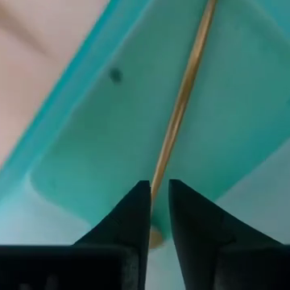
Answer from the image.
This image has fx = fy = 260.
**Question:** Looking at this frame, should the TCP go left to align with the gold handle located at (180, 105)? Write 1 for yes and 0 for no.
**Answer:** 0

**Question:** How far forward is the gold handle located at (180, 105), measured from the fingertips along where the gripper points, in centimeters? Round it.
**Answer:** 5

